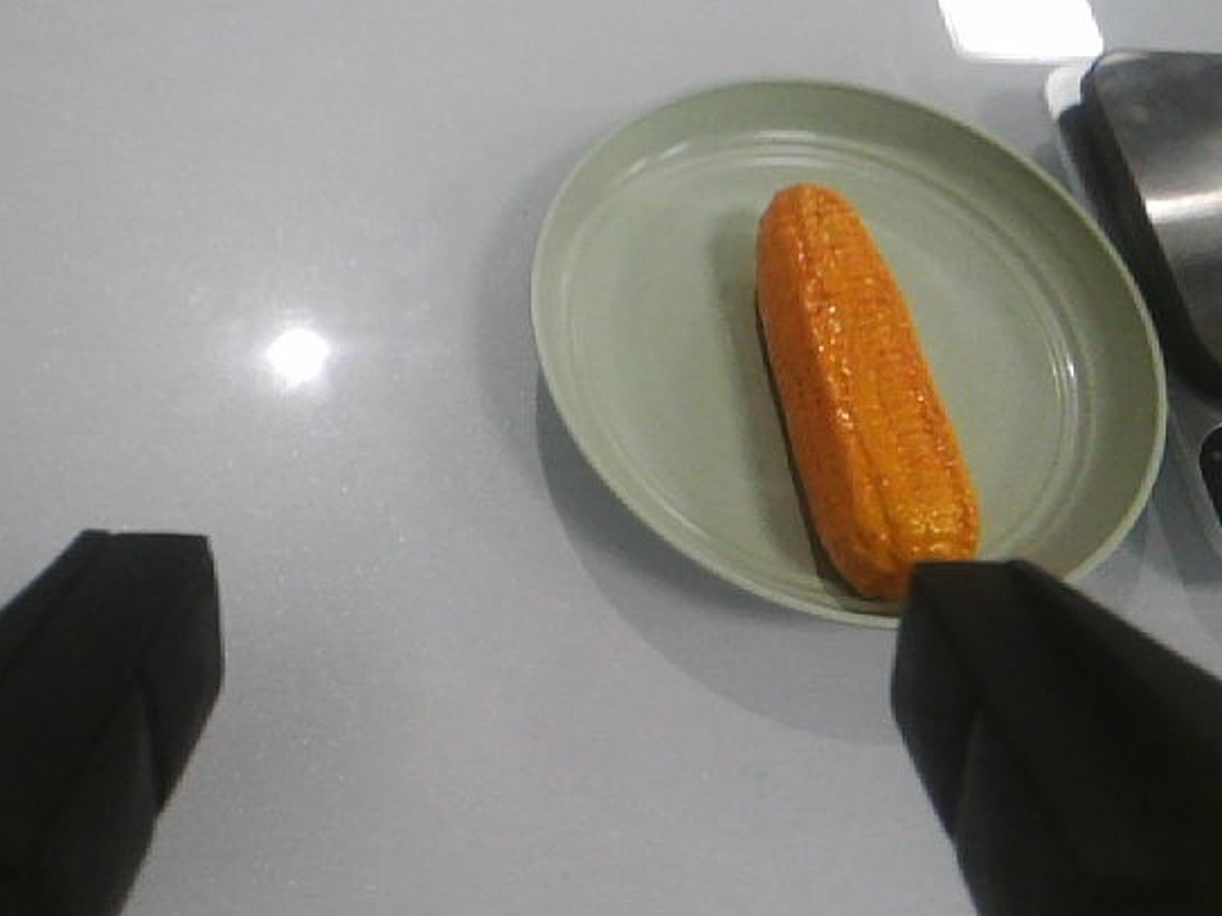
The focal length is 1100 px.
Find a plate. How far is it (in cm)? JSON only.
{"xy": [1031, 320], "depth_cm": 37.0}
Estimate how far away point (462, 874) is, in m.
0.277
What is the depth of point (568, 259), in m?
0.347
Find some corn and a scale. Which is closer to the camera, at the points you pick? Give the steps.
Corn: pixel (881, 471), depth ≈ 29.4 cm
Scale: pixel (1175, 140), depth ≈ 38.1 cm
Depths: 29.4 < 38.1
Closer to the camera: corn
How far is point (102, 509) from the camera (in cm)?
31.1
